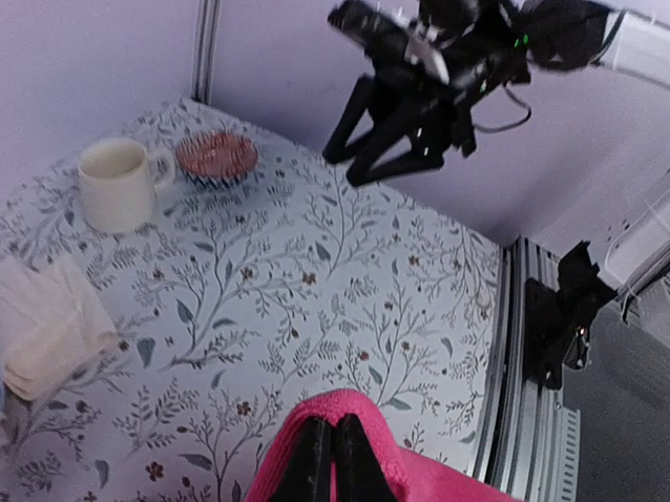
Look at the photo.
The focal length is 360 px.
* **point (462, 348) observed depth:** 42 cm.
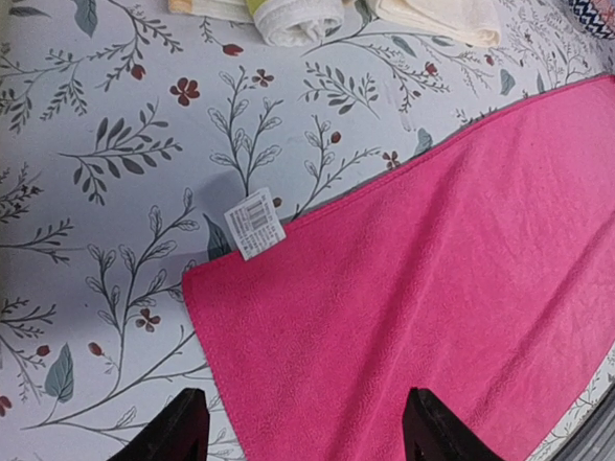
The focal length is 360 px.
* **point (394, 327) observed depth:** 20 cm.
